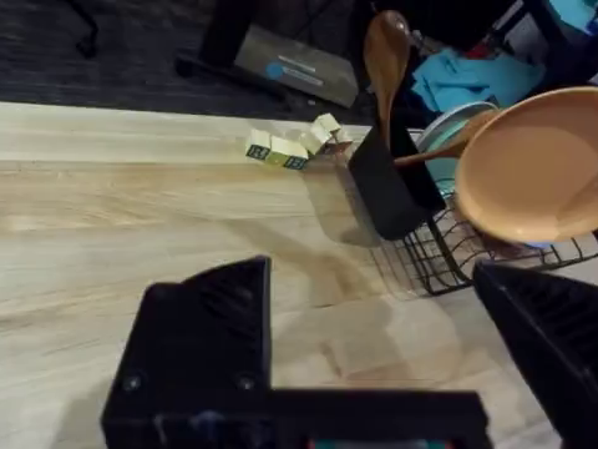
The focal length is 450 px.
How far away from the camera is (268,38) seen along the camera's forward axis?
7.107 feet

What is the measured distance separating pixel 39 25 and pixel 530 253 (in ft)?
6.105

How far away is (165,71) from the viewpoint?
1901mm

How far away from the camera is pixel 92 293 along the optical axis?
1.552 feet

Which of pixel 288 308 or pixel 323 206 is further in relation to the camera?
pixel 323 206

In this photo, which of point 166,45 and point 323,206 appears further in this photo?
point 166,45

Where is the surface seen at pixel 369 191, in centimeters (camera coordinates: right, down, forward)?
(10.2, -4.8, 66.7)

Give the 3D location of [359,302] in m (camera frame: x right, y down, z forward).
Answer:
(0.083, 0.108, 0.633)

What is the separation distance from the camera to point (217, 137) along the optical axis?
0.664m

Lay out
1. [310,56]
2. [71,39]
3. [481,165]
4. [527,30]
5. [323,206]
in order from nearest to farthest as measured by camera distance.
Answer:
[481,165], [323,206], [71,39], [310,56], [527,30]

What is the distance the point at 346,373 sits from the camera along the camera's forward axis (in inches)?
22.40

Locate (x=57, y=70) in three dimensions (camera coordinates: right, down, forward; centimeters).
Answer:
(-90.5, -57.8, 165.6)

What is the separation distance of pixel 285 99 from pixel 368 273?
163.2 cm

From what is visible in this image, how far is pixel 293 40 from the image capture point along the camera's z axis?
2256mm

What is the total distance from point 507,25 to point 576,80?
6.114 ft

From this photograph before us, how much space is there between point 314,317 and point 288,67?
5.770 feet

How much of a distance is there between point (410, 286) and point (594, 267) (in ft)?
1.654

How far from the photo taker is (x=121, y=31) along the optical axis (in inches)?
74.82

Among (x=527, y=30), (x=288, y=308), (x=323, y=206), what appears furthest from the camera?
(x=527, y=30)

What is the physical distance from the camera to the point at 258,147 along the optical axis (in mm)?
658

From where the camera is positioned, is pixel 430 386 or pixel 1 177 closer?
pixel 1 177

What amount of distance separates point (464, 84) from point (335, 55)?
2.131 ft

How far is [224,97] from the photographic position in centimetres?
198.9
